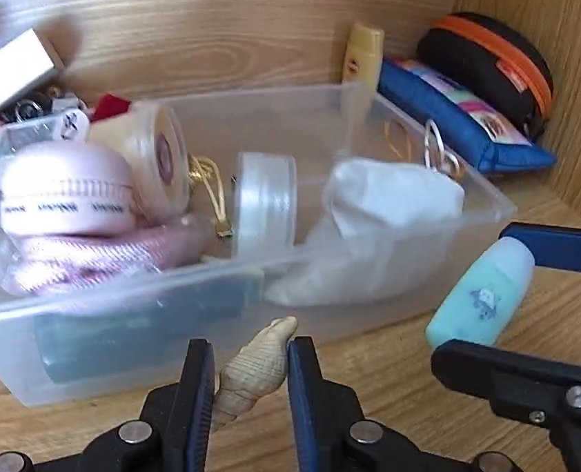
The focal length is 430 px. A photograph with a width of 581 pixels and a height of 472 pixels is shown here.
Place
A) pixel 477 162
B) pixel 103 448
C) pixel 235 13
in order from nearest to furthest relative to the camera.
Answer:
pixel 103 448 < pixel 477 162 < pixel 235 13

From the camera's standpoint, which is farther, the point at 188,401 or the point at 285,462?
the point at 285,462

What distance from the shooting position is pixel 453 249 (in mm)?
195

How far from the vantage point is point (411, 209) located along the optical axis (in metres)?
0.175

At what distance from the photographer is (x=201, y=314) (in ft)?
0.518

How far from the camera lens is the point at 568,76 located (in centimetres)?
32.5

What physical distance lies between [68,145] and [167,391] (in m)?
0.109

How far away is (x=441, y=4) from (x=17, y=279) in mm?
494

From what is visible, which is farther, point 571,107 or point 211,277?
point 571,107

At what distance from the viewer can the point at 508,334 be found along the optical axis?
0.757 ft

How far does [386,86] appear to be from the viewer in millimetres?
397

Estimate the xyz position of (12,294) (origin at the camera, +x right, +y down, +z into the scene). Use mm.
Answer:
(-112, 23, 144)

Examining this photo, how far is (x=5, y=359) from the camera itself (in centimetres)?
13.4

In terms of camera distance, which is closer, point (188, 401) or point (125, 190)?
point (188, 401)

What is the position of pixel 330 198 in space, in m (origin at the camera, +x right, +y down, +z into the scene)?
(0.017, -0.016, 0.178)

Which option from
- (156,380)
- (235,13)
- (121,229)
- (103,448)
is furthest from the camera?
(235,13)

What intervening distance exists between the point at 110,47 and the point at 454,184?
29.3 centimetres

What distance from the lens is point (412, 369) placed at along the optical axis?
207 mm

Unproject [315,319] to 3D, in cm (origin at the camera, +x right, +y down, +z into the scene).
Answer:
(1.2, 3.8, 19.4)

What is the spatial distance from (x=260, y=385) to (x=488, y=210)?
0.141m

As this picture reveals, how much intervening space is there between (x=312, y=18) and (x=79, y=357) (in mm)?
366

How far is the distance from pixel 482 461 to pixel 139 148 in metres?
0.187

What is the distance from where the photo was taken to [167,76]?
1.153ft
